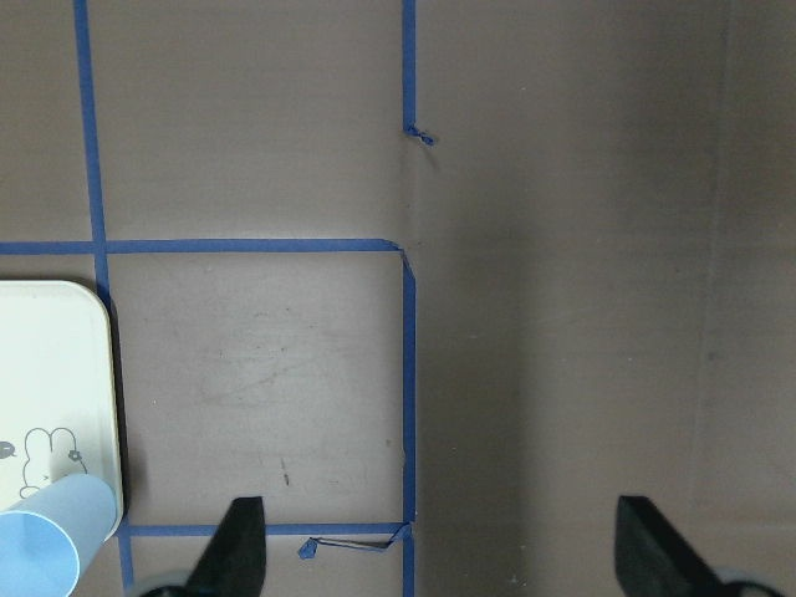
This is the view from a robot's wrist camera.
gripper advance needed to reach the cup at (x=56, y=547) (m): 0.277
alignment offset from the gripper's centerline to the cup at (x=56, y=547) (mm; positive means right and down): [-289, 172]
